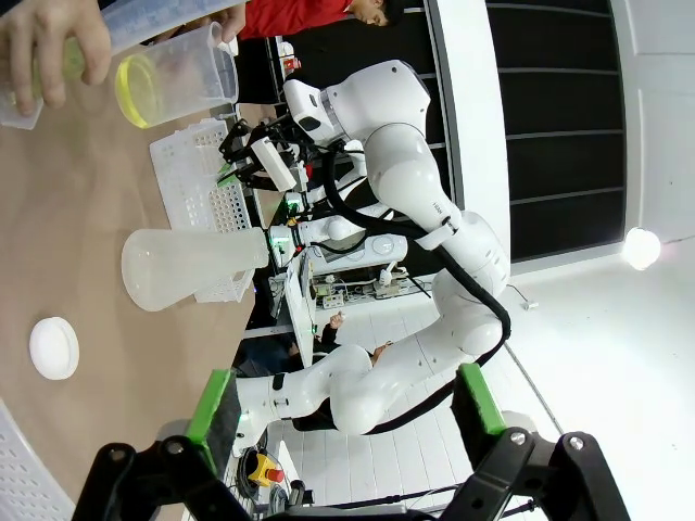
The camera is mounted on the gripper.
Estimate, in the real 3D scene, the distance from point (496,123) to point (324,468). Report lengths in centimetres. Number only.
401.7
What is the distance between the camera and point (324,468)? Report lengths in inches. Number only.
112.0
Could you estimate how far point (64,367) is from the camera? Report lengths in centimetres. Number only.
26.3
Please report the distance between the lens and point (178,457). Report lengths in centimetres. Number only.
8.6
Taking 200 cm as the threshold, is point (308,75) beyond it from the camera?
Yes.
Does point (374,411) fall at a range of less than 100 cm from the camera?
Yes.
